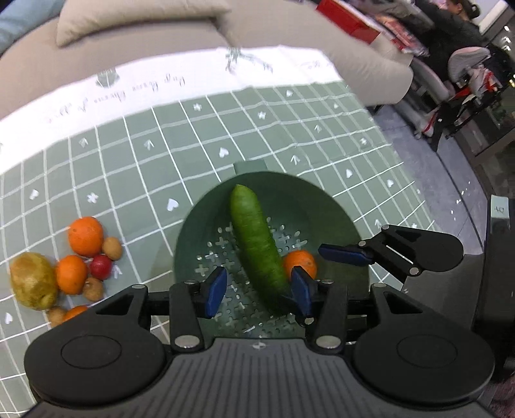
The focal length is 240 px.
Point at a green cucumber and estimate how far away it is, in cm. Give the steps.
Pixel: (255, 244)
Edges: (239, 257), (275, 243)
Apparent size = sqrt((275 - 239)^2 + (257 - 243)^2) = 39 px
Real size: about 3.9 cm
Distance = focal length * real size / apparent size = 240 * 3.9 / 39 = 24.0 cm
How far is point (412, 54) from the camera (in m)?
0.821
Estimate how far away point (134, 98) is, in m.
0.323
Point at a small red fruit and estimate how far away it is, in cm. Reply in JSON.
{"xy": [100, 267], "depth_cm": 20.8}
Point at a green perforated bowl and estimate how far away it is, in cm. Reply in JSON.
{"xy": [322, 199], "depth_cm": 25.8}
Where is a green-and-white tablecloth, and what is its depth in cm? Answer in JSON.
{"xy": [145, 154], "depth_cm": 29.3}
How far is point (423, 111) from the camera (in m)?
1.338
